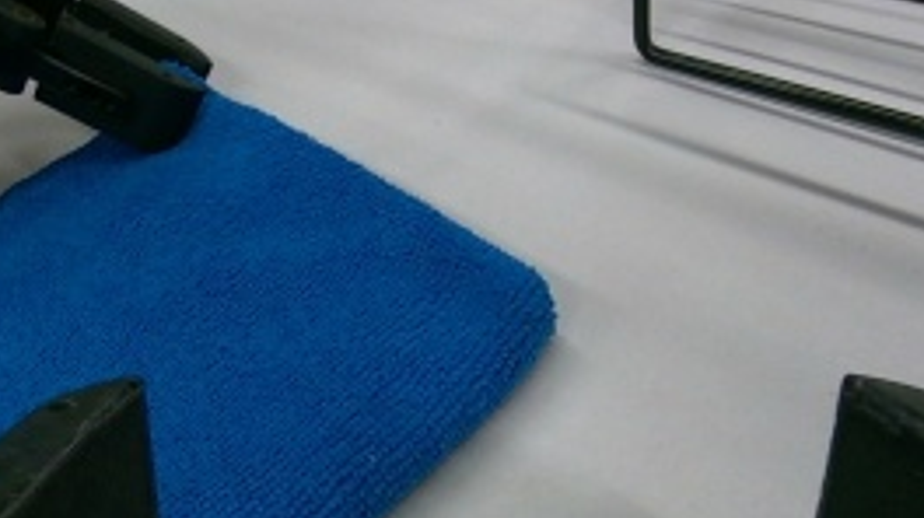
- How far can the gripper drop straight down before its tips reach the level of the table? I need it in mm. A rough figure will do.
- 41 mm.
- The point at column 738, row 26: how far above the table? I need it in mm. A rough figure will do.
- 0 mm.
